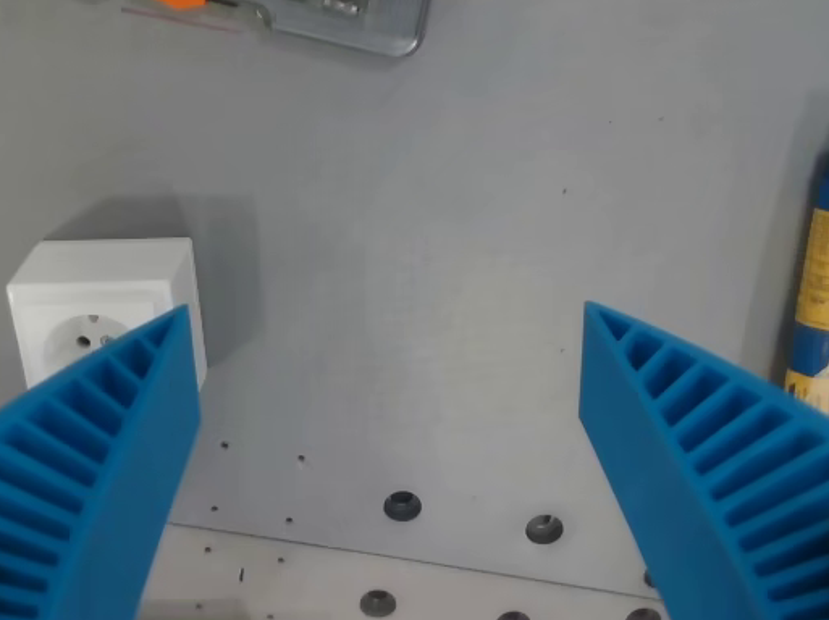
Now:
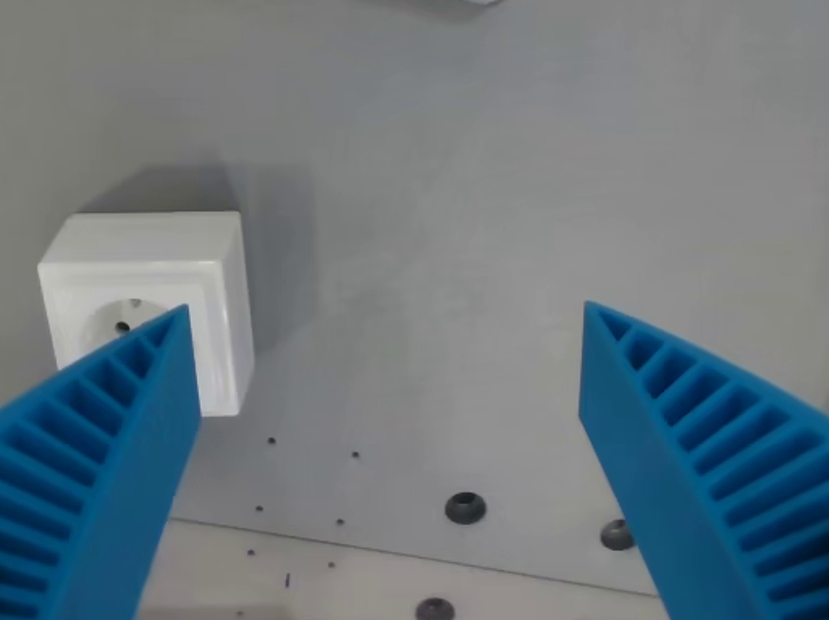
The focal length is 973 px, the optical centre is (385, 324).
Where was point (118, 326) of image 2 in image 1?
[79, 340]
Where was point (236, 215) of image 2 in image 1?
[187, 240]
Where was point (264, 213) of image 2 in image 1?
[212, 239]
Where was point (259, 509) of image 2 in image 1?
[214, 508]
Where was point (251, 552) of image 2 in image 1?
[207, 549]
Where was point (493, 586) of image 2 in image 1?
[431, 579]
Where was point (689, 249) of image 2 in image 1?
[592, 269]
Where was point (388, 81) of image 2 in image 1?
[320, 122]
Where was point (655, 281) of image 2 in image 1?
[564, 298]
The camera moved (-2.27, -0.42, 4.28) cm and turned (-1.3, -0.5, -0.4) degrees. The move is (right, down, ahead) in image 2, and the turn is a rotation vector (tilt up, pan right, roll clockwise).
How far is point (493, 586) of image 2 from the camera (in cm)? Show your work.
Same point in image 1: (431, 579)
Lens distortion: small
Corrected for the turn = (431, 579) rotated by (1.3, 0.5, 0.4) degrees = (438, 556)
Disparity in x = 438 − 493 = -55 px
Pixels from centre = 438 − 385 = 53 px
Depth = (focal length × move right − pixels from centre × move ahead) / disparity = (973 × (-2.27) − 53 × 4.28) / (-55) = (-2208.71 − 226.84) / (-55) = -2435.55 / (-55) = 44.3 cm
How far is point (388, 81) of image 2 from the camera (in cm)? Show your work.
Same point in image 1: (320, 122)
Lens distortion: small
Corrected for the turn = (320, 122) rotated by (1.3, 0.5, 0.4) degrees = (330, 99)
Disparity in x = 330 − 388 = -58 px
Pixels from centre = 330 − 385 = -55 px
Depth = (focal length × move right − pixels from centre × move ahead) / disparity = (973 × (-2.27) − (-55) × 4.28) / (-58) = (-2208.71 − (-235.4)) / (-58) = -1973.31 / (-58) = 34.0 cm
